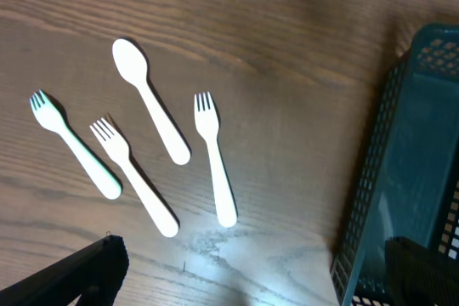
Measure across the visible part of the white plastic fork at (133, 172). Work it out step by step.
Real span ≈ 16.4 cm
Edges: (98, 120), (175, 234)
Span in the image = √((175 - 98)² + (234 - 120)²) = 138 px
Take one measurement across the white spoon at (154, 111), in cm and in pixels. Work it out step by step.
Real span ≈ 16.2 cm
Edges: (119, 39), (180, 164)
Span in the image = √((180 - 119)² + (164 - 39)²) = 139 px
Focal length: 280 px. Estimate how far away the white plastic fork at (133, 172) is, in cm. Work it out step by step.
Distance from the camera = focal length · real span / span in the image = 280 · 16.4 / 138 = 33.3 cm
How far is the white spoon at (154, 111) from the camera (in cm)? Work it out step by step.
Distance from the camera = focal length · real span / span in the image = 280 · 16.2 / 139 = 32.6 cm
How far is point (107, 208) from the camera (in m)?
0.332
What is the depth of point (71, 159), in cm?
33.2
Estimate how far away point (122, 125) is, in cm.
32.9
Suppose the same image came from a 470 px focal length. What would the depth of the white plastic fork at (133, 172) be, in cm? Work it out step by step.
Distance from the camera = focal length · real span / span in the image = 470 · 16.4 / 138 = 55.9 cm
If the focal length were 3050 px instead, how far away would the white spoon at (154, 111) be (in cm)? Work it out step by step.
Distance from the camera = focal length · real span / span in the image = 3050 · 16.2 / 139 = 355.5 cm
